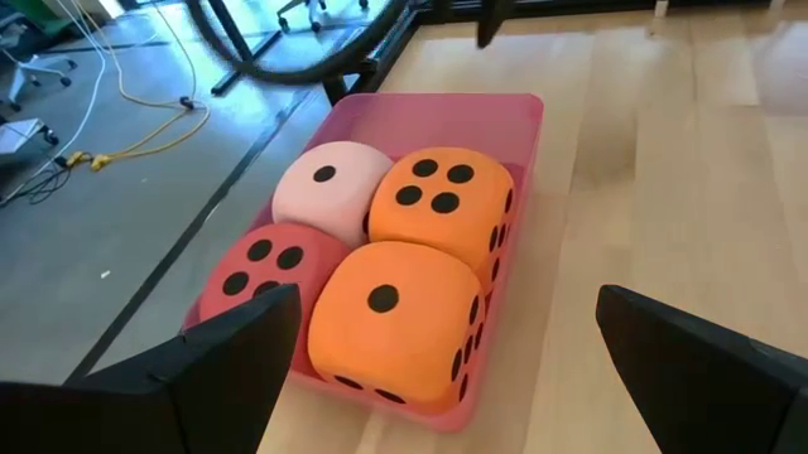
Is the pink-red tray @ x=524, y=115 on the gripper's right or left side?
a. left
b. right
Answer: b
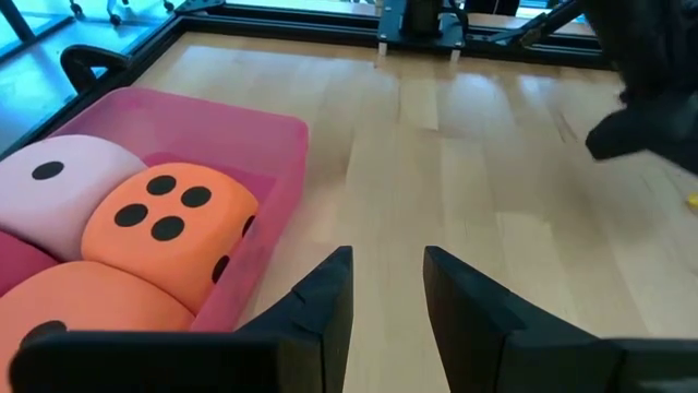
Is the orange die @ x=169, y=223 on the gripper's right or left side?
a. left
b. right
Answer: a
